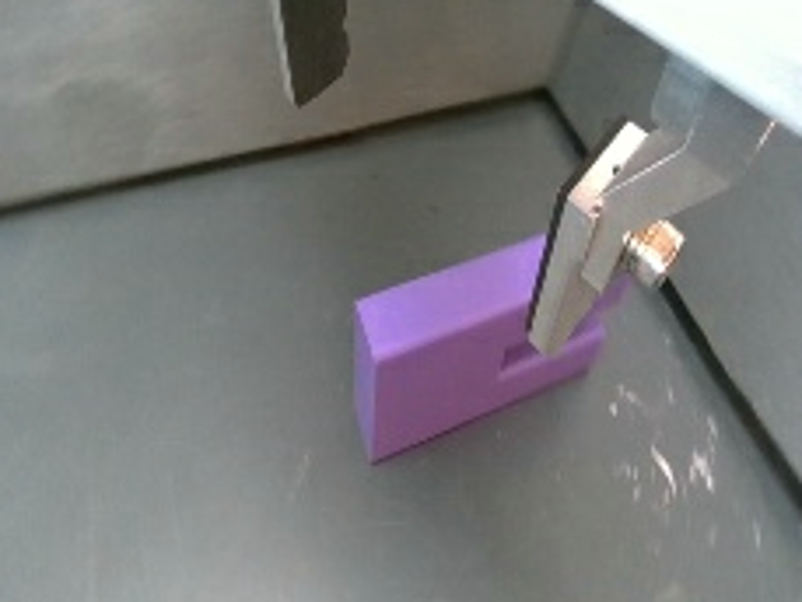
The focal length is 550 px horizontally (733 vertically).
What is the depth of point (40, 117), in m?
0.251
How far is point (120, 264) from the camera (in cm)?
24.7
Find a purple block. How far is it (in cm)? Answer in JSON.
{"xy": [436, 355], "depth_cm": 17.8}
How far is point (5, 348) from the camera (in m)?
0.222
